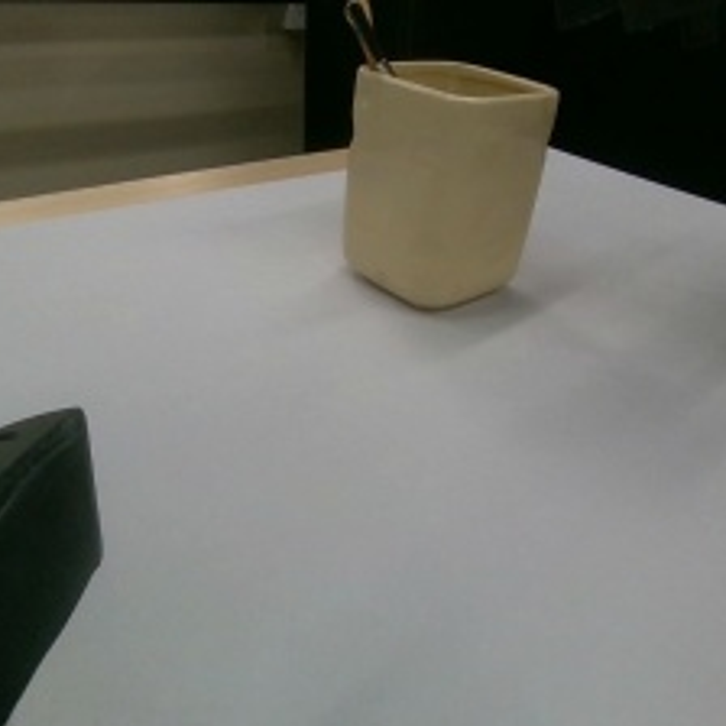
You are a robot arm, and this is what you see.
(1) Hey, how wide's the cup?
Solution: 0.10 m wide.
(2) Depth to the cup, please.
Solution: I'd estimate 0.32 m.
